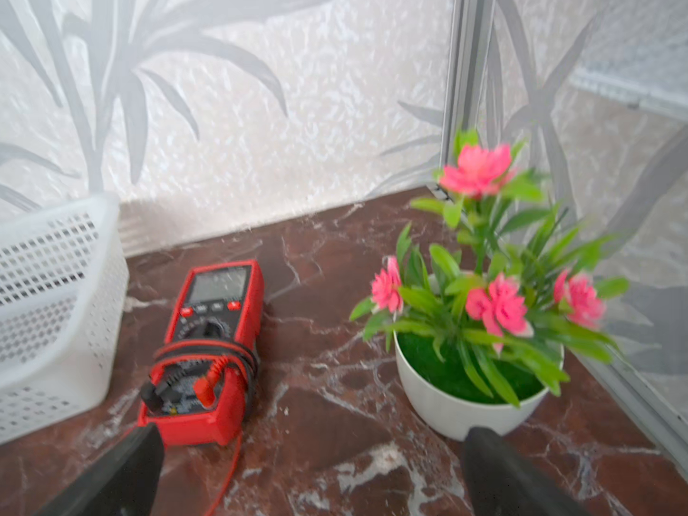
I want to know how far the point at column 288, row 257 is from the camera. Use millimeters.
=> 419
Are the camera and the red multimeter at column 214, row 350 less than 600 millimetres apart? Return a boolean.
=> True
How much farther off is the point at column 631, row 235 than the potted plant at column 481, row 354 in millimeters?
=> 134
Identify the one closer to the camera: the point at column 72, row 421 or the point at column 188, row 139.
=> point at column 72, row 421
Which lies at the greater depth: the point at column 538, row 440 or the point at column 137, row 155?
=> point at column 137, row 155
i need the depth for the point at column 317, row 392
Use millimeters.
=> 285
